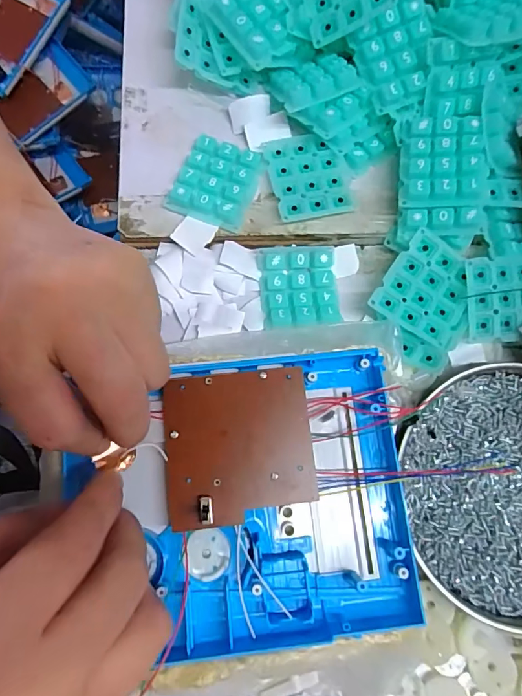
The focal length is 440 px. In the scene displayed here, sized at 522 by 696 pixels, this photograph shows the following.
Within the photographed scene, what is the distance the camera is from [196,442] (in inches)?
8.68

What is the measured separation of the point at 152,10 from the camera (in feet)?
1.065

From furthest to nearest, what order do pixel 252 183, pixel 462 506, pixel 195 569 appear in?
pixel 252 183
pixel 462 506
pixel 195 569

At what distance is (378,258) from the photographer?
29.2 centimetres

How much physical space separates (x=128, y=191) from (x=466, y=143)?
20.8cm

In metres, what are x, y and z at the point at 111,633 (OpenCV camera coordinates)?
(-0.051, 0.097, 0.148)

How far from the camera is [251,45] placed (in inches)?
10.37

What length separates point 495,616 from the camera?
0.745 ft

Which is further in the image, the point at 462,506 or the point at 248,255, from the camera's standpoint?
the point at 248,255

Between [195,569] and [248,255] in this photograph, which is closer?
[195,569]

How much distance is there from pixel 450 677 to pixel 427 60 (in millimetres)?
344

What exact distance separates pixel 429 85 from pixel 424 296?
0.420 feet

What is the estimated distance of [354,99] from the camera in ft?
0.887

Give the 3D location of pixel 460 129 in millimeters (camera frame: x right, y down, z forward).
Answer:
(120, -131, 264)

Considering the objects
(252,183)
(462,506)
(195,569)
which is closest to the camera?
(195,569)

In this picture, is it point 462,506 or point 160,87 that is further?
point 160,87

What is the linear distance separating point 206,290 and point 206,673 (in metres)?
0.198

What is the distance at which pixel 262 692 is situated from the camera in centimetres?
22.7

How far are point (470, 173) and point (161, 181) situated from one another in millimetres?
187

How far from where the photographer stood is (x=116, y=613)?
0.151m

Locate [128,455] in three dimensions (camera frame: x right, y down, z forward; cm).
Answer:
(-6.4, 5.2, 21.1)

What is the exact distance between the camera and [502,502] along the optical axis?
24.9 cm

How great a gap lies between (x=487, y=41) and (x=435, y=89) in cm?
3.5
